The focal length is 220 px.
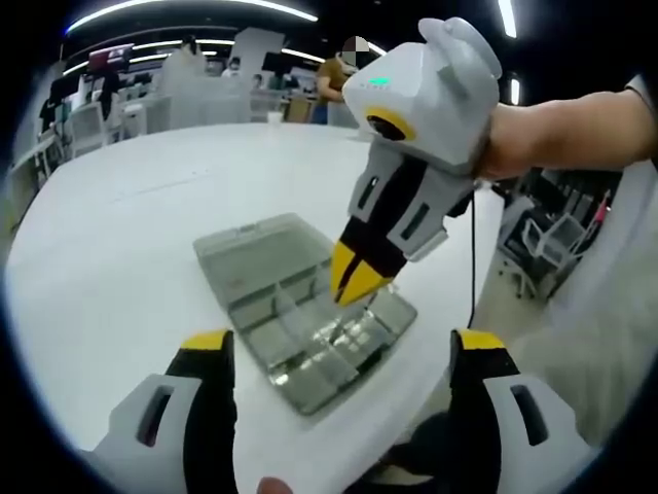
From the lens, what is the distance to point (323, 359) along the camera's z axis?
19.5 centimetres

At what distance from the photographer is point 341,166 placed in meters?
0.680

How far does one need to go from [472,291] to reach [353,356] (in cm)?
24.7

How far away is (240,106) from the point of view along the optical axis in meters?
0.966

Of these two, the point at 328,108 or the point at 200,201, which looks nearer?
the point at 200,201

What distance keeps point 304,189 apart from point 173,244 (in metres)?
0.306

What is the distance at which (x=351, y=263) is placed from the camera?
0.531 ft

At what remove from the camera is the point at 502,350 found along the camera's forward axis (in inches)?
2.91

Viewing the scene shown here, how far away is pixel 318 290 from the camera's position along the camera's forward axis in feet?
0.834

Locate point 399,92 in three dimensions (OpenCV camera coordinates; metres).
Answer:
(0.025, -0.060, 0.072)

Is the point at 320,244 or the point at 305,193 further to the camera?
the point at 305,193

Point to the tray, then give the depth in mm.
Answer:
[308, 350], 206 mm

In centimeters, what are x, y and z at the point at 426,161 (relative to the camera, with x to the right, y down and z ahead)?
(5.5, -4.9, 12.4)

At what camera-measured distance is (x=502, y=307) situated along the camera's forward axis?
5.198ft

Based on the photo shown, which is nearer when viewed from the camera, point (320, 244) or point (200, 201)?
point (320, 244)

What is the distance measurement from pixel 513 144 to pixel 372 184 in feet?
0.360

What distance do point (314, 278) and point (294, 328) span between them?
0.062m

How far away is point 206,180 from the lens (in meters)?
0.411
